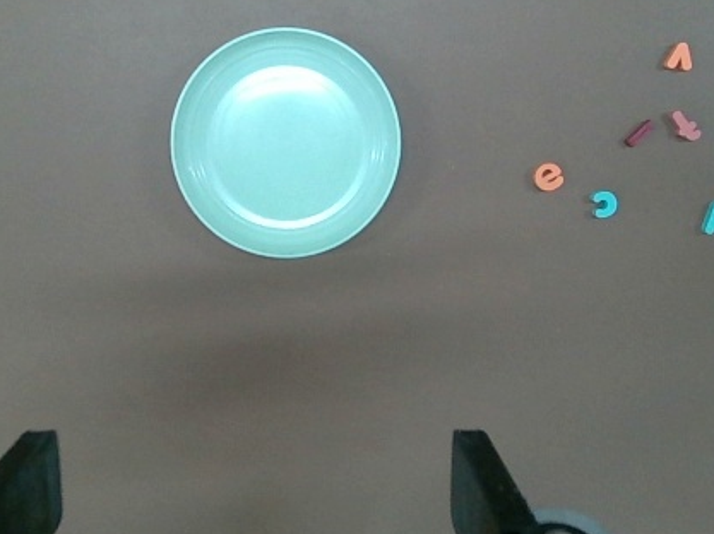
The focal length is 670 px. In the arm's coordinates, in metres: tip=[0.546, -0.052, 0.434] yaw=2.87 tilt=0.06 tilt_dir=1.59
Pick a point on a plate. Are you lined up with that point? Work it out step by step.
Plate: pixel (285, 118)
Spot straight below the gripper: (279, 192)
Gap right in the picture: about 0.007 m
Gap up in the picture: about 0.065 m
Picture right, in the arm's axes = (cos(yaw), sin(yaw)) = (cos(2.87), sin(2.87)) = (-0.963, 0.268)
Picture up, in the arm's axes = (-sin(yaw), cos(yaw)) = (-0.268, -0.963)
Move = gap right * picture right + gap up * picture up = 0.007 * (-0.963, 0.268) + 0.065 * (-0.268, -0.963) = (-0.024, -0.061) m
New position = tip + move = (0.546, -0.052) + (-0.024, -0.061) = (0.522, -0.113) m
Distance to move = sqrt((-0.024)^2 + (-0.061)^2) = 0.066 m
Lined up (within 0.02 m)? 0.066 >= 0.02, so no
